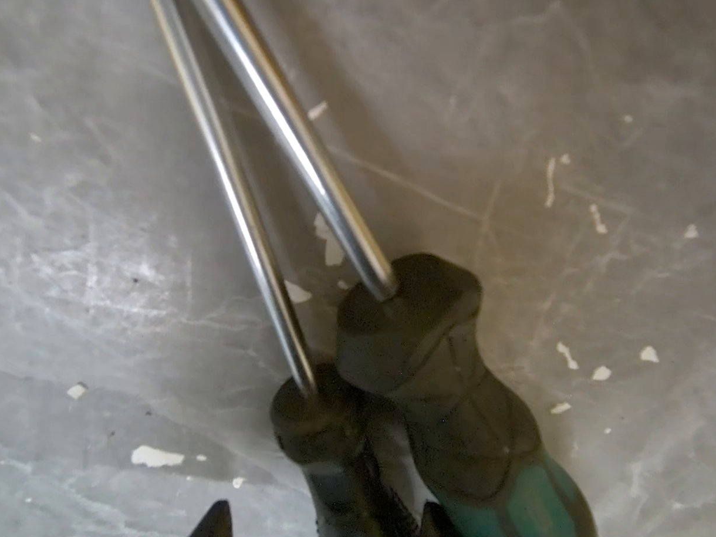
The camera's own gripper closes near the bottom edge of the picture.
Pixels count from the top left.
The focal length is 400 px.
How far away from the fingertips is the teal-and-black rubber-handled screwdriver located at 509,496? Answer in millimeters. Answer in JSON. Answer: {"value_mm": 44}
